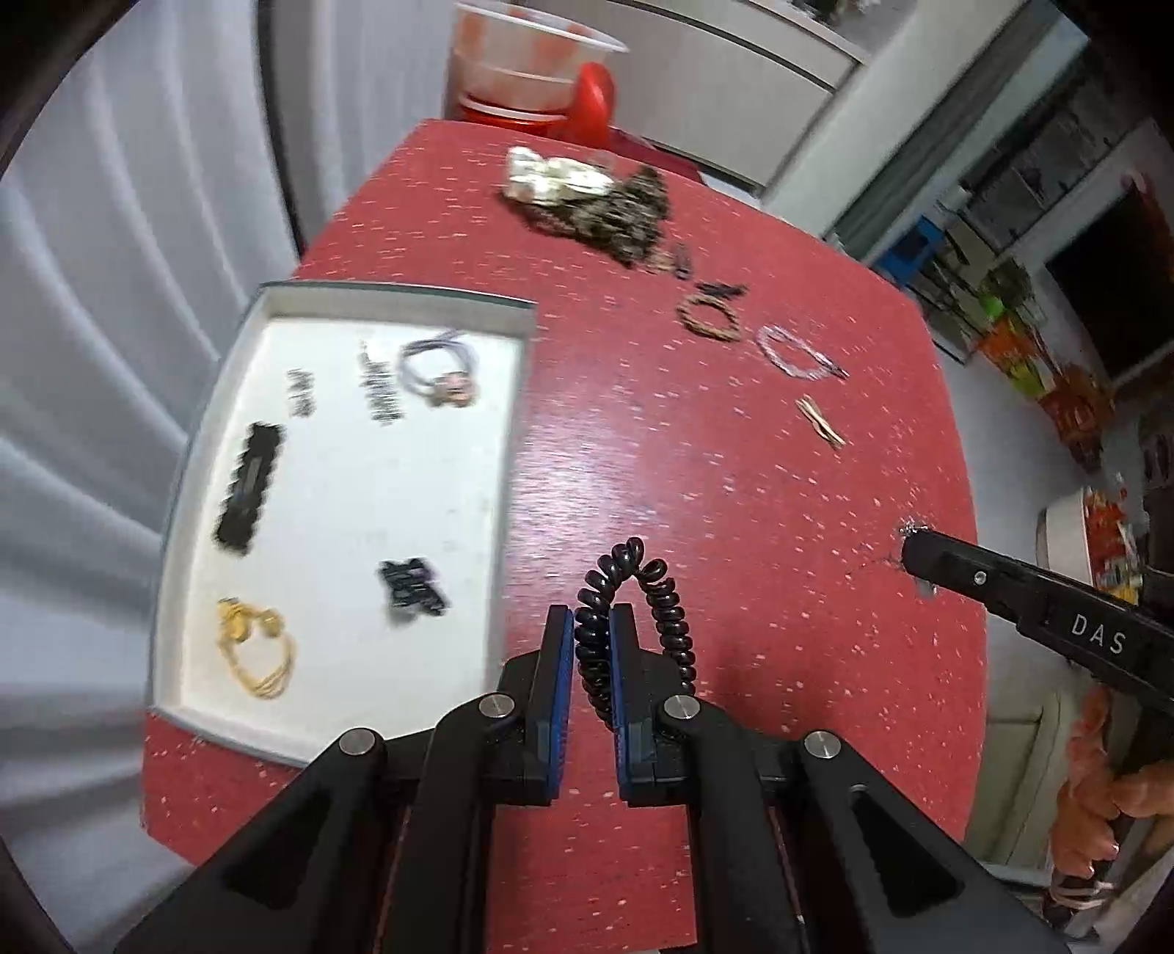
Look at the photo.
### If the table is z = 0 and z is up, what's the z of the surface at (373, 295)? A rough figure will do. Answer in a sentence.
Its height is 1 inch.

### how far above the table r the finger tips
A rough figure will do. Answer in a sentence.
I'd estimate 5 inches.

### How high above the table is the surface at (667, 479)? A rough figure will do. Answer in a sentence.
It's 0 inches up.

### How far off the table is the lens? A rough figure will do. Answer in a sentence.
It's 10 inches up.

